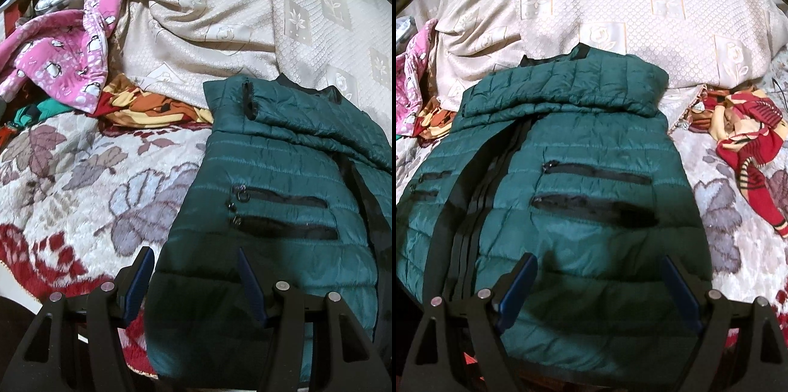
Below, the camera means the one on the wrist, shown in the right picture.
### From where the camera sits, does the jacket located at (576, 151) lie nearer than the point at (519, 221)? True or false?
False

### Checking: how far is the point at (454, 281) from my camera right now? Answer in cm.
About 12.8 cm

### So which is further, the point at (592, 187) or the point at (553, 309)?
The point at (592, 187)

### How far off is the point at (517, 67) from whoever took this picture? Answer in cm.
About 31.8 cm

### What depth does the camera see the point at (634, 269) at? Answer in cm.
About 12.1 cm

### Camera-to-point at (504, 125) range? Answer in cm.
About 27.7 cm

